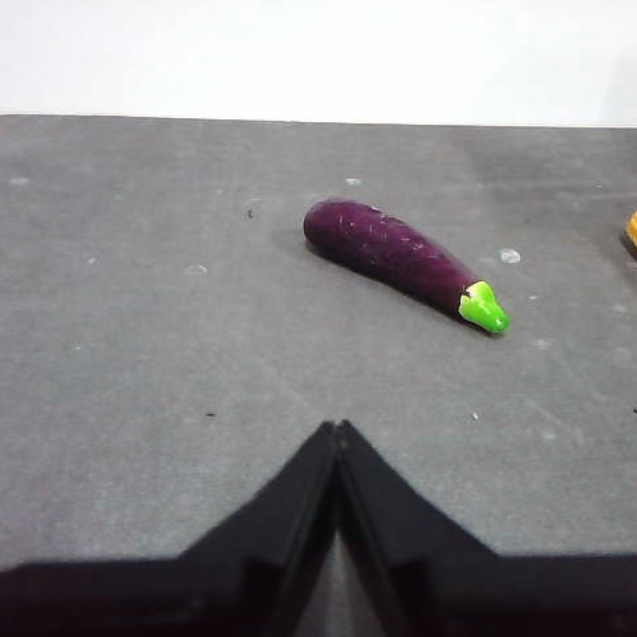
Relative to my fingers, the eggplant is on my right.
For the fingertips to be even with the eggplant, the arm must advance 0.274 m.
